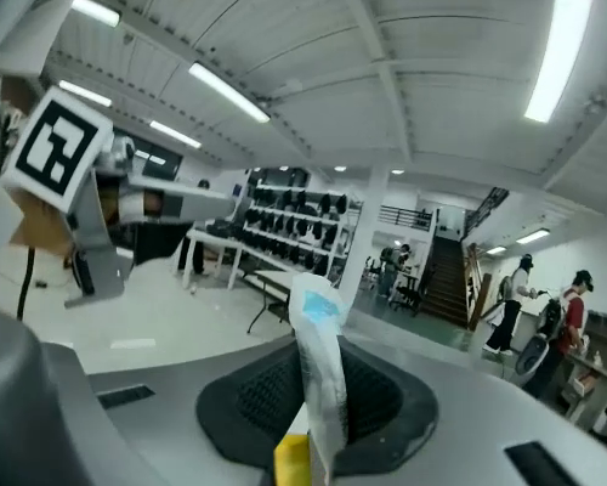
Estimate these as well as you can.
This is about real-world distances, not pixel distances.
the spot at pixel x=304, y=263 to the spot at pixel x=418, y=101 straight line	2.49 metres
the spot at pixel x=254, y=212 to the spot at pixel x=282, y=117 straight line	1.71 metres
the spot at pixel x=335, y=152 to the spot at pixel x=198, y=130 straight line	3.24 metres
